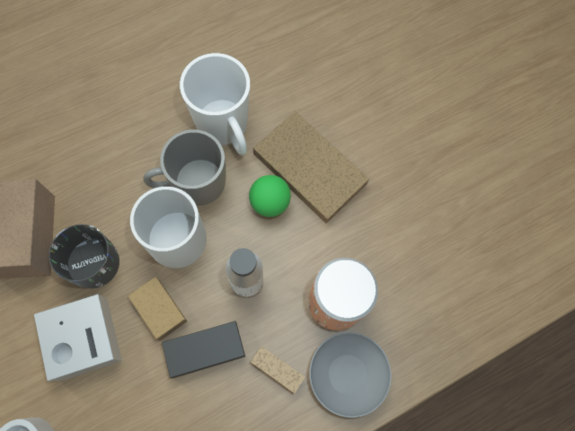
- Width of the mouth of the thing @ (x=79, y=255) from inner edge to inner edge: 0.070 meters
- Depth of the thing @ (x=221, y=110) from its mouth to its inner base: 0.104 meters
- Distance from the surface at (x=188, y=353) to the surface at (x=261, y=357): 0.092 meters
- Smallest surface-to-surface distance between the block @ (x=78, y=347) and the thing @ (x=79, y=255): 0.017 meters
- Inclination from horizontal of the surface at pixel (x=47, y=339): 0 degrees
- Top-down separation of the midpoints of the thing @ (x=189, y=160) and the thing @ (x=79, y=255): 0.180 meters
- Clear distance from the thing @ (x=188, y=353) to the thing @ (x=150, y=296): 0.007 meters
